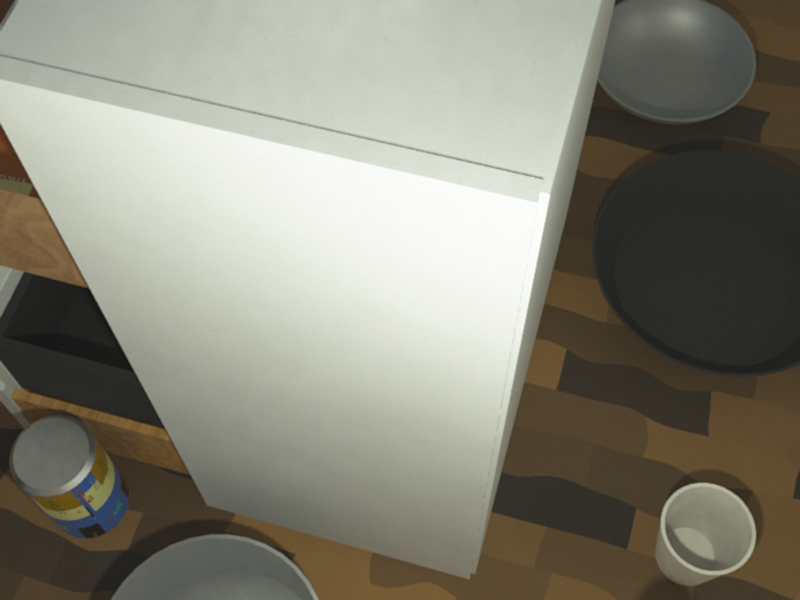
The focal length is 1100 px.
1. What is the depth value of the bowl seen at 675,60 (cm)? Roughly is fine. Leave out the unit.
117
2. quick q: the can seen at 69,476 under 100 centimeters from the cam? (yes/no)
yes
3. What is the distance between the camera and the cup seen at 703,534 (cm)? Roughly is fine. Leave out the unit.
92
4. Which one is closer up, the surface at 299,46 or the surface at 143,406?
surface at 299,46
